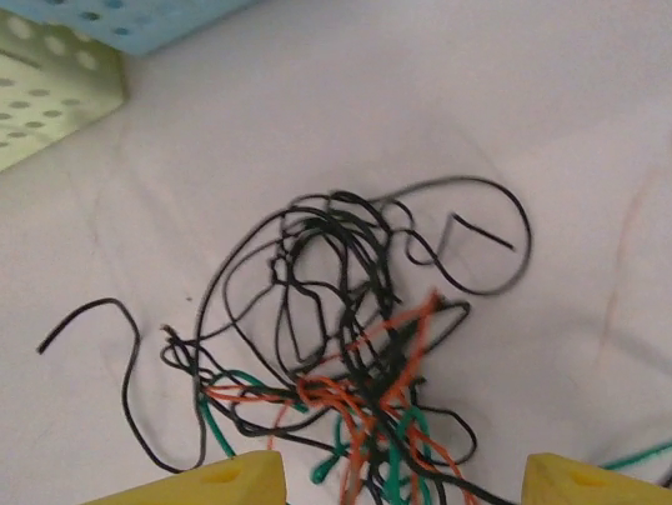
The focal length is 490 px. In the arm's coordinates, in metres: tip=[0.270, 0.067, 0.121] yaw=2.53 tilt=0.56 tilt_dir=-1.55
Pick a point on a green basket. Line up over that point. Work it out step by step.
Green basket: at (63, 81)
Going straight down, the gripper lands at: (498, 379)
Offset right in the picture ≈ -0.193 m
Offset up in the picture ≈ 0.130 m
Picture right, in the arm's axes = (cos(yaw), sin(yaw)) = (cos(2.53), sin(2.53)) = (-0.819, 0.574)
Picture up, in the arm's axes = (-sin(yaw), cos(yaw)) = (-0.574, -0.819)
Move = offset right · picture right + offset up · picture up = -0.193 · (-0.819, 0.574) + 0.130 · (-0.574, -0.819) = (0.083, -0.217) m
New position = tip + move = (0.270, 0.067) + (0.083, -0.217) = (0.353, -0.150) m
Length of the move = √(0.083² + (-0.217)²) = 0.232 m
Already lined up (within 0.02 m)? 0.232 ≥ 0.02, so no
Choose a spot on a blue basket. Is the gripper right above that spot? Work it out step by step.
Blue basket: at (134, 25)
Going straight down, the gripper lands at: (498, 379)
Offset right in the picture ≈ -0.159 m
Offset up in the picture ≈ 0.154 m
Picture right, in the arm's axes = (cos(yaw), sin(yaw)) = (cos(2.53), sin(2.53)) = (-0.819, 0.574)
Picture up, in the arm's axes = (-sin(yaw), cos(yaw)) = (-0.574, -0.819)
Move = offset right · picture right + offset up · picture up = -0.159 · (-0.819, 0.574) + 0.154 · (-0.574, -0.819) = (0.042, -0.217) m
New position = tip + move = (0.270, 0.067) + (0.042, -0.217) = (0.312, -0.150) m
Length of the move = √(0.042² + (-0.217)²) = 0.221 m
Lined up (within 0.02 m)? 0.221 ≥ 0.02, so no
